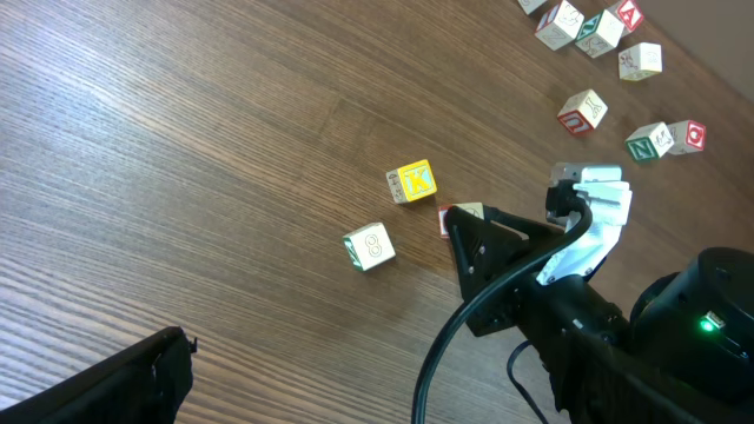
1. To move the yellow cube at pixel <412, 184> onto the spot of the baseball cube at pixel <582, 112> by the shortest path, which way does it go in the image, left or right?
right
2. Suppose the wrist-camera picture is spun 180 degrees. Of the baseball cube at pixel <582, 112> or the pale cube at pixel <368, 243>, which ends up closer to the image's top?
the pale cube
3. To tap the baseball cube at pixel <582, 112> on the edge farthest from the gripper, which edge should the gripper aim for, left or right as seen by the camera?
right
